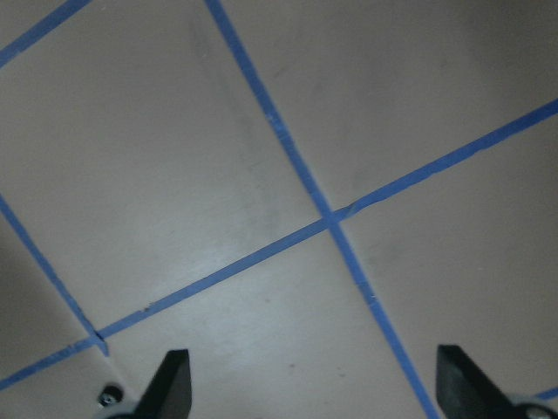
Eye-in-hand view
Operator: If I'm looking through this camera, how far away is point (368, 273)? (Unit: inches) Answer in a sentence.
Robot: The camera sees point (368, 273) at a depth of 13.5 inches.
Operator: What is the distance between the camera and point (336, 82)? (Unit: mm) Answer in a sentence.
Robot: The estimated depth of point (336, 82) from the camera is 302 millimeters.
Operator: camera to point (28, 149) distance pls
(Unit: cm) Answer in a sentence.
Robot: Relative to the camera, point (28, 149) sits at a depth of 33.5 centimeters.
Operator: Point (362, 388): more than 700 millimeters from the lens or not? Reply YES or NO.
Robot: NO
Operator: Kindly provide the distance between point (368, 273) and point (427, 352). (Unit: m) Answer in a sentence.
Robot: The distance from point (368, 273) to point (427, 352) is 0.094 meters.
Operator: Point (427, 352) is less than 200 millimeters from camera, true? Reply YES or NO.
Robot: NO
